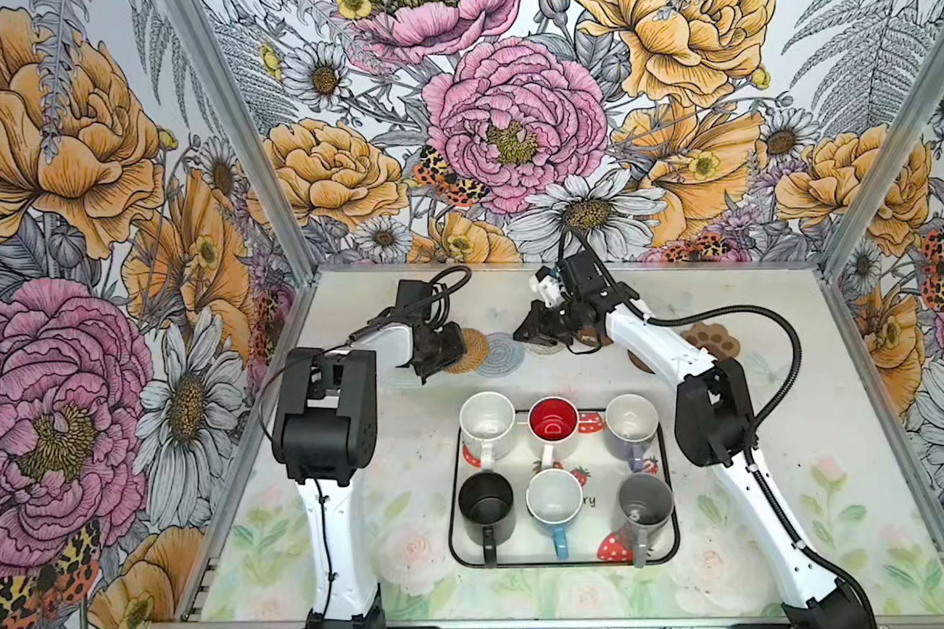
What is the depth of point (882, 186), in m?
1.093
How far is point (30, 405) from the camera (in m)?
0.603
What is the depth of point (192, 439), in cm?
88.2
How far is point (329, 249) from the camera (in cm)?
126.2
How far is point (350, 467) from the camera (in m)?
0.576
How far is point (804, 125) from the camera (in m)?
1.037
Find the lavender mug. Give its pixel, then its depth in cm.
(631, 423), 96.6 cm
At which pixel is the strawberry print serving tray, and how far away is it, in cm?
(587, 506), 89.2 cm
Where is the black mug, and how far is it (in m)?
(486, 503), 0.875 m
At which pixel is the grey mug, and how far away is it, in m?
(644, 503), 0.860 m
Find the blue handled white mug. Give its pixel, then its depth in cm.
(554, 497), 85.9 cm
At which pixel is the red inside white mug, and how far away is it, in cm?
(553, 421), 96.5 cm
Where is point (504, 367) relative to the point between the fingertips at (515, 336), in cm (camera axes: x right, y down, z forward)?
-2.2, 5.9, 1.2
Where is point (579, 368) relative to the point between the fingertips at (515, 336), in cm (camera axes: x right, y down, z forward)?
12.3, 6.3, 1.6
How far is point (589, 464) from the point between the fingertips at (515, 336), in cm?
27.9
